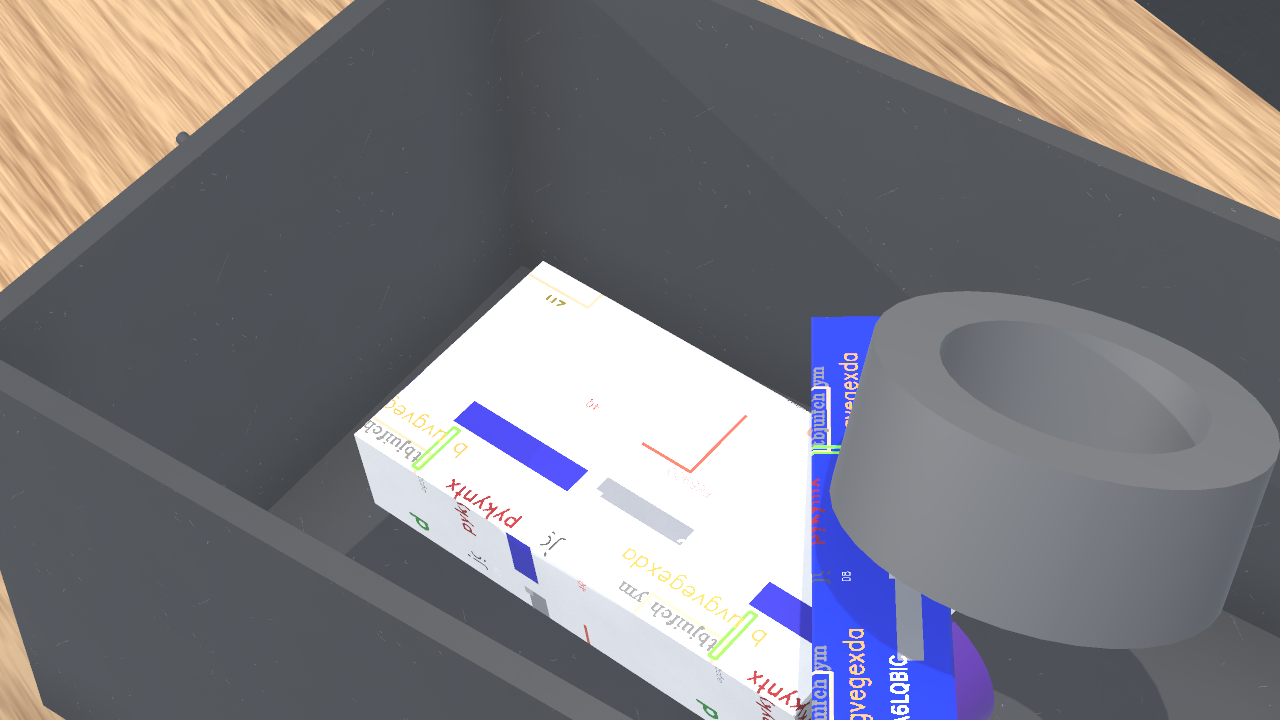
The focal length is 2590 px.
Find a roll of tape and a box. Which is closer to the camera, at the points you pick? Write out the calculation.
Roll of tape: pixel (1043, 497), depth ≈ 65.4 cm
Box: pixel (617, 492), depth ≈ 77.2 cm
Compare the depths: 65.4 < 77.2
Answer: roll of tape
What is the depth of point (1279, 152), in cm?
102.7
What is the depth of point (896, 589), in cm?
71.7
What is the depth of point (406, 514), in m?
0.81
